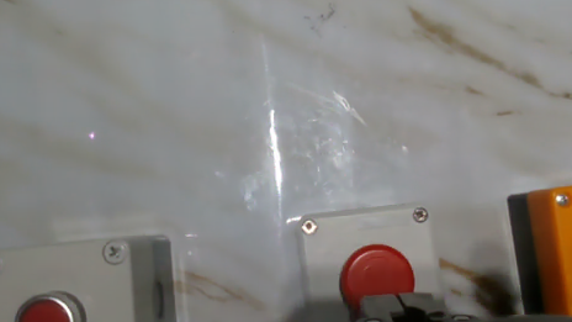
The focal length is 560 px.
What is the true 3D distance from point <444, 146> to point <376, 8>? 100 mm
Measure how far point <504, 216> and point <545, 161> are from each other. 44 mm
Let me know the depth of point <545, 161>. 354 mm
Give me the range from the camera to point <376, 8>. 369 mm
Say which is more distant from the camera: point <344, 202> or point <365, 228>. Point <344, 202>
